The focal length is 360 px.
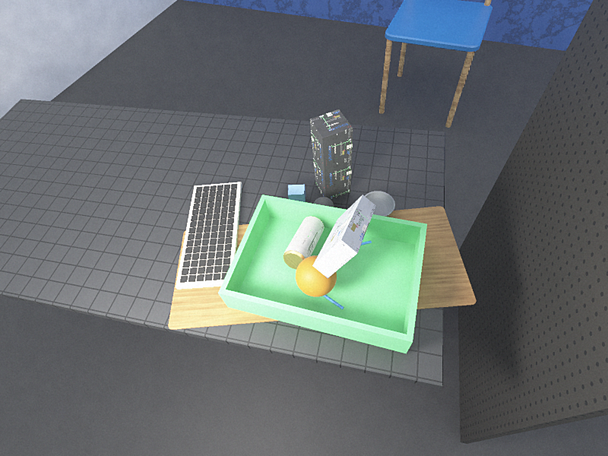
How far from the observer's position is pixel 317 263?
0.66m

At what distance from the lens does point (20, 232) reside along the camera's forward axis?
94.7 centimetres

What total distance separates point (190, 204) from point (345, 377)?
0.83 meters

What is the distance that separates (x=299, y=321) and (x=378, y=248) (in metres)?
0.25

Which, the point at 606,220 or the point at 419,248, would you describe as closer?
the point at 606,220

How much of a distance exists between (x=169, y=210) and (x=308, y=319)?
50.4 centimetres

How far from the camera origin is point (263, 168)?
1004 millimetres

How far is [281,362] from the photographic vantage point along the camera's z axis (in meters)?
1.34

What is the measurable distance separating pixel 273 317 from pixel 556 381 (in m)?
0.54

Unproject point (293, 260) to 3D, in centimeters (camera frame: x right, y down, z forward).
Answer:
(-2.1, 6.8, 74.4)

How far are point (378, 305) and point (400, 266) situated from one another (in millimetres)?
106

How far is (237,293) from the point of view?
2.323 ft

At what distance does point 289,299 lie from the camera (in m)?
0.77

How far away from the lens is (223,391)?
4.262ft

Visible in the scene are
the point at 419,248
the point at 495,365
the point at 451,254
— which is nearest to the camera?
the point at 419,248

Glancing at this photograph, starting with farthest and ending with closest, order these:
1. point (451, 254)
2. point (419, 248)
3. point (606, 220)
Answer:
point (451, 254), point (419, 248), point (606, 220)

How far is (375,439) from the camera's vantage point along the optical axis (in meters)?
1.18

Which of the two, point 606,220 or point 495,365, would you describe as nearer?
point 606,220

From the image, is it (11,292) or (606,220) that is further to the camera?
(11,292)

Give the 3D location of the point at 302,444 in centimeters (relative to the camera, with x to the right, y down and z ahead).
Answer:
(-0.4, 72.1, 118.5)

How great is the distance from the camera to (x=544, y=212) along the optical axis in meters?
0.79

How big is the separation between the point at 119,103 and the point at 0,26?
71.0 cm

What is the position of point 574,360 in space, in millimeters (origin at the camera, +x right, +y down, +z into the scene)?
(462, 226, 606)
